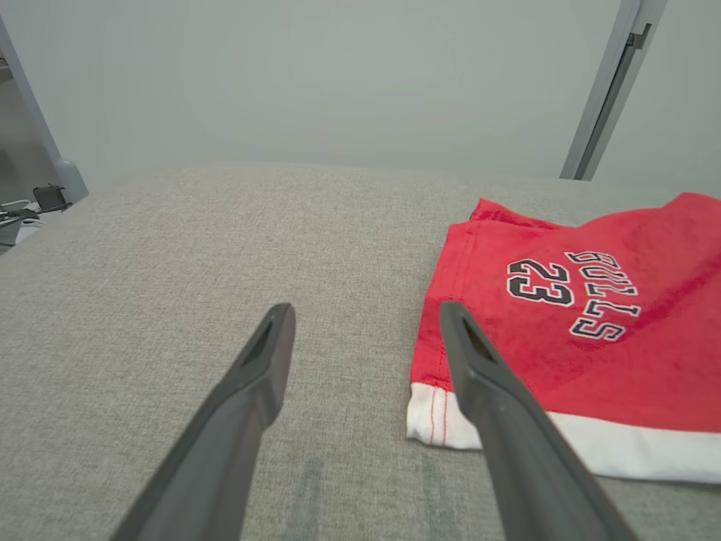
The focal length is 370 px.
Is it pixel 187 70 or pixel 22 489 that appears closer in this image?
pixel 22 489

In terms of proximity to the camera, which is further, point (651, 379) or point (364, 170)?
point (364, 170)

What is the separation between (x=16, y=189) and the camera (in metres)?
1.111

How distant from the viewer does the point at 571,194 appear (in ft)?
1.146

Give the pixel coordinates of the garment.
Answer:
(647, 331)

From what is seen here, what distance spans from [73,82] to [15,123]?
133.3 cm

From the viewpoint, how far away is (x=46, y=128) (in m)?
0.707

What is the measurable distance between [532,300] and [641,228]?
0.094 meters

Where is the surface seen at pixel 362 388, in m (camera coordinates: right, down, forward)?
(0.001, 0.056, 0.174)

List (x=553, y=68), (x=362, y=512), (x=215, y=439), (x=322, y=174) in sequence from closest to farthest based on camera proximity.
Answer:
(x=215, y=439) → (x=362, y=512) → (x=322, y=174) → (x=553, y=68)

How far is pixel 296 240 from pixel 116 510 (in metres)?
0.183

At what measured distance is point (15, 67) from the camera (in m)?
0.637

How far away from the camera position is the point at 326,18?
0.561 meters

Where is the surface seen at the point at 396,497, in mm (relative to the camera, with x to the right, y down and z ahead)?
(14, 88, 137)

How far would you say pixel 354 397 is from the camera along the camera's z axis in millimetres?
169

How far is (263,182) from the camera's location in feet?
1.194

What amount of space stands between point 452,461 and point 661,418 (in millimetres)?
93

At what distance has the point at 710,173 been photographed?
0.640m
